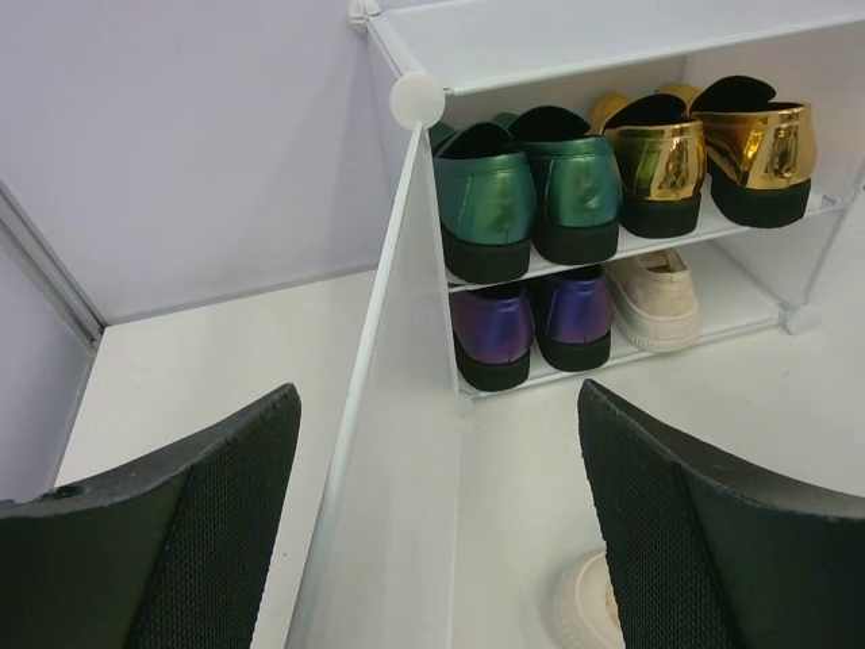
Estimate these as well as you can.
From the tips of the fingers, how far is it to the glossy green loafer located at x=484, y=189?
A) 14 centimeters
B) 29 centimeters
Answer: B) 29 centimeters
Would you say the gold loafer located at x=761, y=141 is less than 100 centimeters from the gripper's fingertips?
A) Yes
B) No
Answer: A) Yes
how far left-right is the purple shoe located at x=572, y=304 relative to the hand
A) 13 centimeters right
B) 13 centimeters left
Answer: A) 13 centimeters right
How far to go forward till I'm level with the purple shoe located at x=572, y=304?
A) 27 centimeters
B) 46 centimeters
Answer: A) 27 centimeters
